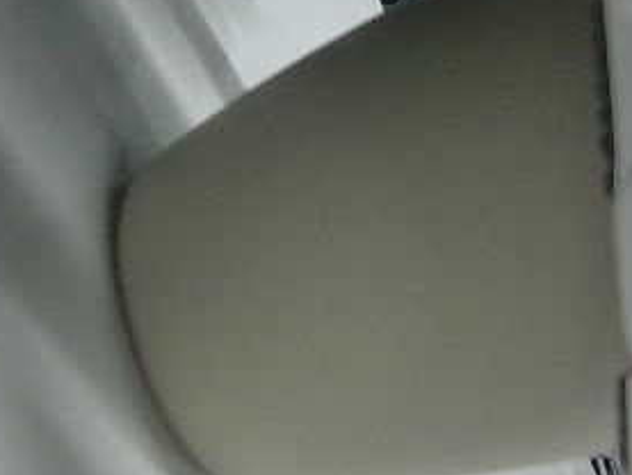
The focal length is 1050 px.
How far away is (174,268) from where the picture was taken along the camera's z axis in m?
0.139

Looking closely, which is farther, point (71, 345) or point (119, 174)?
point (119, 174)

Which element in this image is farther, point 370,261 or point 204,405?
point 204,405

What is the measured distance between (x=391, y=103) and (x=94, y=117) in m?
0.062

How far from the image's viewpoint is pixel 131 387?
5.78 inches

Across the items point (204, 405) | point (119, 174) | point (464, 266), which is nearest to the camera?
point (464, 266)

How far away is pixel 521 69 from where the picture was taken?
0.114 metres

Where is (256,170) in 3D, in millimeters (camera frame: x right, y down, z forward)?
(-7, -8, 130)

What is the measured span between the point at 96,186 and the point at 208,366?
0.036 metres

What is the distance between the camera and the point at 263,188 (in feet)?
0.422

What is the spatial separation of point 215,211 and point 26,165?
0.026 meters

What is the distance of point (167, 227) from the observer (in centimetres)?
14.1

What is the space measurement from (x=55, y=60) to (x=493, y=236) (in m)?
0.077

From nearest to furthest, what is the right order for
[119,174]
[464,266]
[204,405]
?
[464,266], [204,405], [119,174]

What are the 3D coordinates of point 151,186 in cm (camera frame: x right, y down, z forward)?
(-2.3, -0.7, 14.9)

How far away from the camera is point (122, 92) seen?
0.588 ft

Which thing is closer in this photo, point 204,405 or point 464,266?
point 464,266

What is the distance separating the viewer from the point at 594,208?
0.364 feet

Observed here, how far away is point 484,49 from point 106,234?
0.066m

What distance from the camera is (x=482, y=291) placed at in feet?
0.386

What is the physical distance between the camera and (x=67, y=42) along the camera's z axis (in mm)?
164

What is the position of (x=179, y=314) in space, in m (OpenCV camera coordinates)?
(-0.018, 0.010, 0.139)
